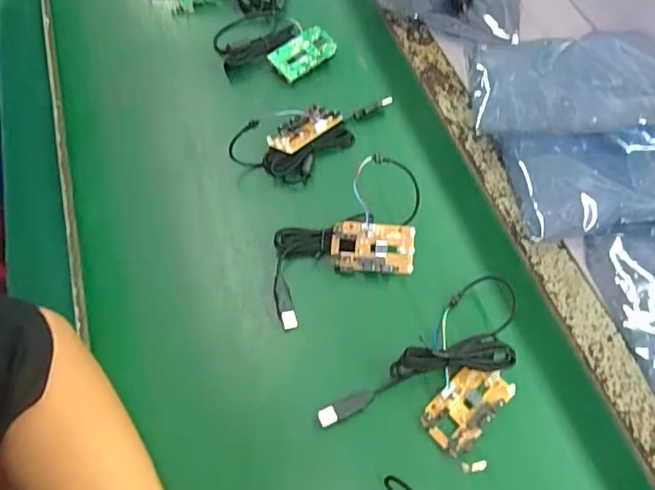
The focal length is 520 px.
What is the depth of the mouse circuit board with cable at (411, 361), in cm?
43.4
